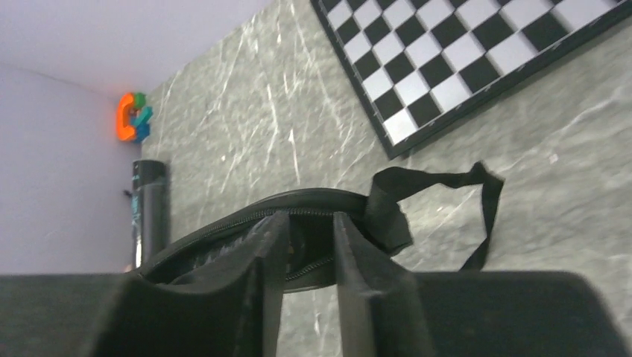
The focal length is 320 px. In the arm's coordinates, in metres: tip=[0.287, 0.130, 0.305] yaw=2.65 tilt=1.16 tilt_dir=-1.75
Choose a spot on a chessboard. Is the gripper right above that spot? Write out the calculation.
Chessboard: at (435, 55)
Where the gripper would land: (463, 230)
Error right in the image: about -0.009 m
Error up in the image: about 0.215 m
Image right, in the arm's axes = (cos(yaw), sin(yaw)) = (cos(2.65), sin(2.65)) = (-0.882, 0.472)
Image up, in the arm's axes = (-sin(yaw), cos(yaw)) = (-0.472, -0.882)
Move = error right * image right + error up * image up = -0.009 * (-0.882, 0.472) + 0.215 * (-0.472, -0.882) = (-0.094, -0.194) m
New position = tip + move = (0.287, 0.130) + (-0.094, -0.194) = (0.193, -0.064) m
Length of the move = sqrt((-0.094)^2 + (-0.194)^2) = 0.216 m
Lined up (within 0.02 m)? 0.216 >= 0.02, so no
